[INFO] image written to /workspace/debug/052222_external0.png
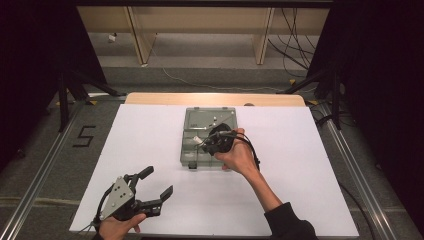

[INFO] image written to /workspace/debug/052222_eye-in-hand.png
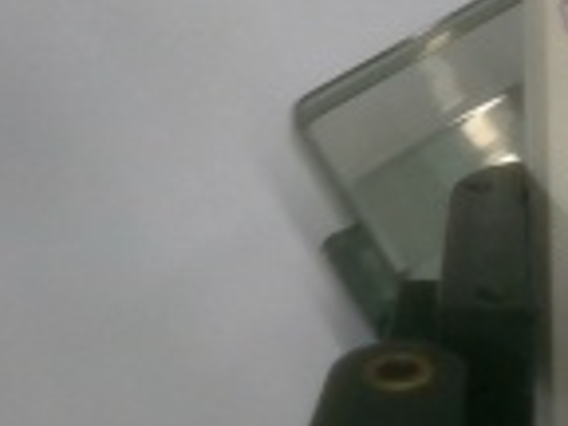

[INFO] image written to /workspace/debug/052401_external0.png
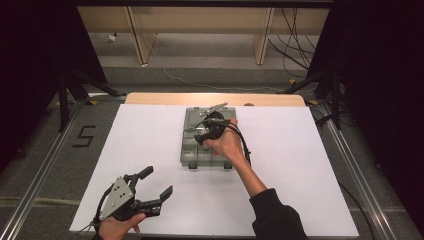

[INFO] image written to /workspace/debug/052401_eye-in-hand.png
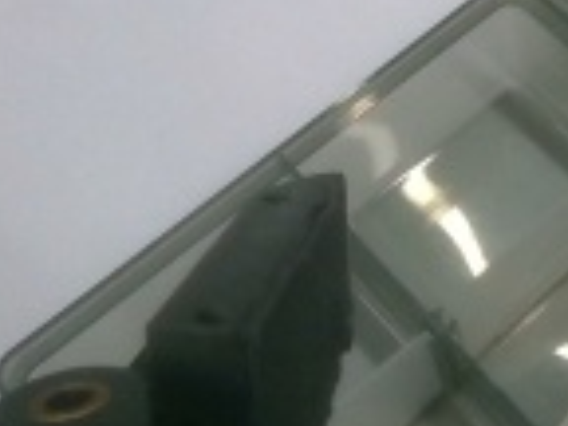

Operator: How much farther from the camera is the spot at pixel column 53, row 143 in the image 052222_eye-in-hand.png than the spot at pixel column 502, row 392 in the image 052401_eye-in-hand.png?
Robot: 3.1 inches
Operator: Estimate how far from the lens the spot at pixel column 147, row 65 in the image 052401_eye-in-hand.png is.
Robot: About 9.6 inches
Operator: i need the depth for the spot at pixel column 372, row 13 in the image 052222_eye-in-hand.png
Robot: About 9.7 inches
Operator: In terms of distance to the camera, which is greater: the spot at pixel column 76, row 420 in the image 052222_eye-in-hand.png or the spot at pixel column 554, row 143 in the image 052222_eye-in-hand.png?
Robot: The spot at pixel column 76, row 420 in the image 052222_eye-in-hand.png
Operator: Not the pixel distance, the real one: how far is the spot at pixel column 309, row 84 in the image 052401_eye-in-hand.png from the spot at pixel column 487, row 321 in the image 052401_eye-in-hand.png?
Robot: About 3.5 inches
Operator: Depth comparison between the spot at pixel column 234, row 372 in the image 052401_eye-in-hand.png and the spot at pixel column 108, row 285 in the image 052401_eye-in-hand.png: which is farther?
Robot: The spot at pixel column 108, row 285 in the image 052401_eye-in-hand.png
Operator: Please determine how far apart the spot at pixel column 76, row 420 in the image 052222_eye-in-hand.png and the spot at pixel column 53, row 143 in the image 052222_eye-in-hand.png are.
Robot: About 3.0 inches
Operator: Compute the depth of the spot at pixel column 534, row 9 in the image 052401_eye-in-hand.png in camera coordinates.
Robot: About 7.2 inches
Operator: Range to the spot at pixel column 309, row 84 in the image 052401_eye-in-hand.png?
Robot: About 9.0 inches
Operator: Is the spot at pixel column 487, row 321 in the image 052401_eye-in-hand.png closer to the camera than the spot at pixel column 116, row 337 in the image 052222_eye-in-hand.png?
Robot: Yes
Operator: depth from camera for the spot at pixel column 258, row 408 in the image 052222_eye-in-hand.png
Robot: About 8.2 inches
